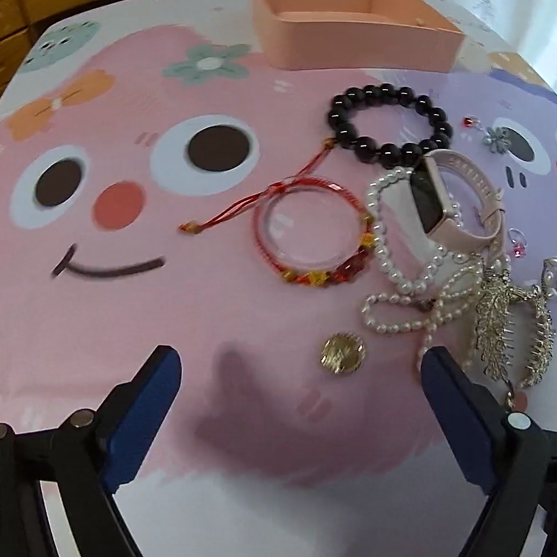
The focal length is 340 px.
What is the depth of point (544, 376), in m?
0.150
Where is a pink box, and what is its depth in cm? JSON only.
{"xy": [354, 29], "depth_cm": 20.9}
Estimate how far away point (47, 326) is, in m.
0.138
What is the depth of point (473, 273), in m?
0.170
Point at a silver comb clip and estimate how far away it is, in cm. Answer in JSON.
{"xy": [508, 322], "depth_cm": 16.1}
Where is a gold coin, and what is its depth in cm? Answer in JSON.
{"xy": [343, 353], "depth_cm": 14.8}
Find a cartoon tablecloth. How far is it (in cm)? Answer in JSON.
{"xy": [82, 317], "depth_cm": 14.3}
